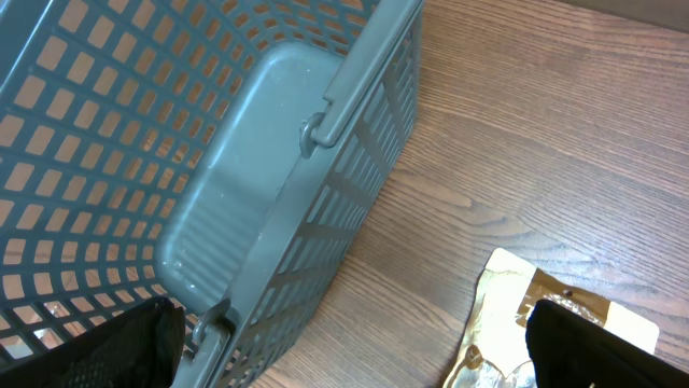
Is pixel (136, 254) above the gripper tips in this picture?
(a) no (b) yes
(b) yes
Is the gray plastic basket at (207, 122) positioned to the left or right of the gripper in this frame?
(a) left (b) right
(a) left
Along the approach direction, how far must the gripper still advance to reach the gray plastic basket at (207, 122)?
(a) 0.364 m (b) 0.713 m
(a) 0.364 m
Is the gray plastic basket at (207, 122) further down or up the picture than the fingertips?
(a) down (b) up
(b) up
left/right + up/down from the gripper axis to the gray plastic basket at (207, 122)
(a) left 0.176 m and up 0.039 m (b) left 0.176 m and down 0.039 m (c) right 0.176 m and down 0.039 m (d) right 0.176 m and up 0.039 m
(b) left 0.176 m and down 0.039 m
